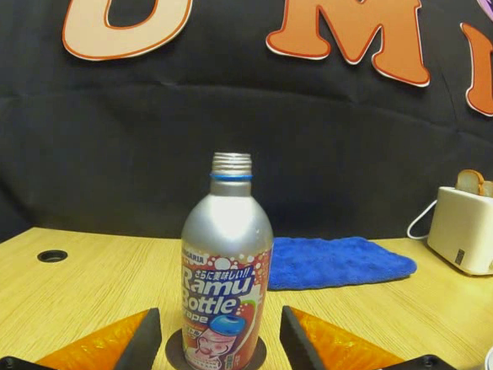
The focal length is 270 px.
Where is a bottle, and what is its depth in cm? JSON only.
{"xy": [225, 280], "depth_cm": 15.7}
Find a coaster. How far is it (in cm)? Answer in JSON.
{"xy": [179, 361], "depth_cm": 19.4}
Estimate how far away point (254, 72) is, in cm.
41.8
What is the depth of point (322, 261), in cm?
39.6
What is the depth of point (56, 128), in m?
0.446
